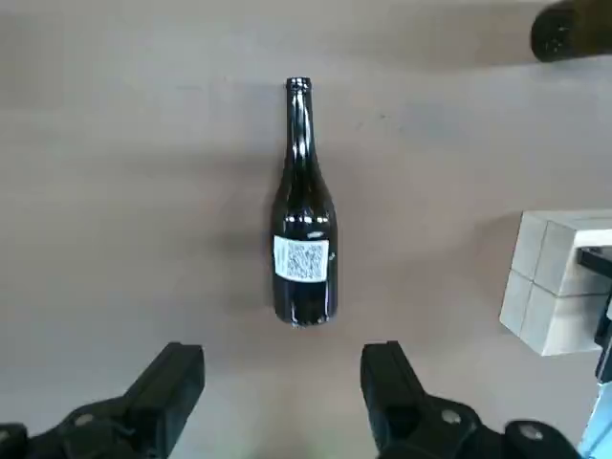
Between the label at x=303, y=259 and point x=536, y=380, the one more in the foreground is the label at x=303, y=259.
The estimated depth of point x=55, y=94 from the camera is 40.3 cm.
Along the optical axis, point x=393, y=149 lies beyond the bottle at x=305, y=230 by 7.2 cm.
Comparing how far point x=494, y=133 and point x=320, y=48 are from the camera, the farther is point x=494, y=133.
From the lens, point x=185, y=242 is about 48.4 cm away.
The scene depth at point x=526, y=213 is 57.3 cm.
